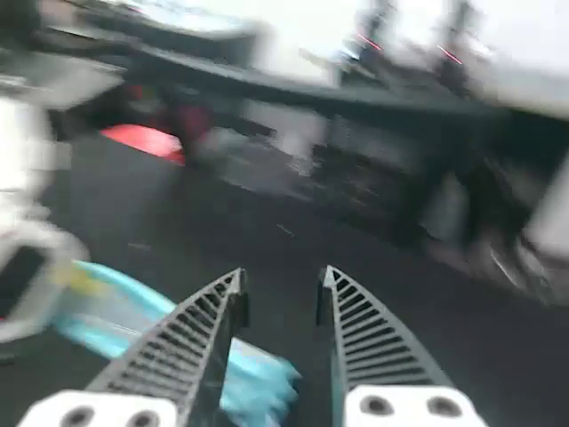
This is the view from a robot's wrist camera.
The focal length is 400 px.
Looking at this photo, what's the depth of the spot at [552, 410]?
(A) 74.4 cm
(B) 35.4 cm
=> B
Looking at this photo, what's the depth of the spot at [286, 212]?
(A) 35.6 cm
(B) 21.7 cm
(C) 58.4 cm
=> C
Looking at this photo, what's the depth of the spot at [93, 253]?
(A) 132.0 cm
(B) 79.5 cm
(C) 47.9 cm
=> C
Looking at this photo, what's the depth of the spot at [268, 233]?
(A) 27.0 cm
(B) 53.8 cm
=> B
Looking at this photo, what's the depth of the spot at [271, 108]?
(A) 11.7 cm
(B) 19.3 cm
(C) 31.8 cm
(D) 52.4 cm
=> D
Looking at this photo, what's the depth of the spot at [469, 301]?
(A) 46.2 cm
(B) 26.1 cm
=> A
